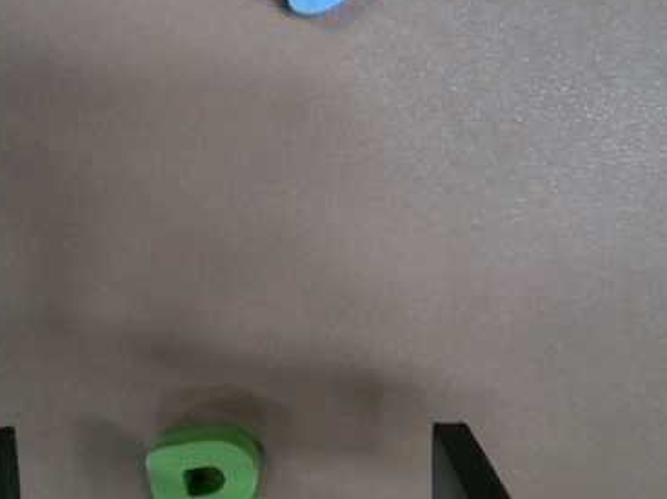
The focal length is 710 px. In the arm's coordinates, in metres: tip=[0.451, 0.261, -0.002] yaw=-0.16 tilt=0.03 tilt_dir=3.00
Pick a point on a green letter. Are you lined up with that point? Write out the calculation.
Green letter: at (204, 469)
Where the gripper would land: (225, 438)
Offset right in the picture ≈ -0.005 m
Offset up in the picture ≈ -0.008 m
Picture right, in the arm's axes = (cos(yaw), sin(yaw)) = (cos(-0.16), sin(-0.16)) = (0.987, -0.159)
Picture up, in the arm's axes = (-sin(yaw), cos(yaw)) = (0.159, 0.987)
Move = offset right × picture right + offset up × picture up = -0.005 × (0.987, -0.159) + (-0.008) × (0.159, 0.987) = (-0.006, -0.007) m
New position = tip + move = (0.451, 0.261) + (-0.006, -0.007) = (0.445, 0.254) m
Distance to move = √((-0.006)² + (-0.007)²) = 0.009 m
Lined up (within 0.02 m)? 0.009 < 0.02, so yes
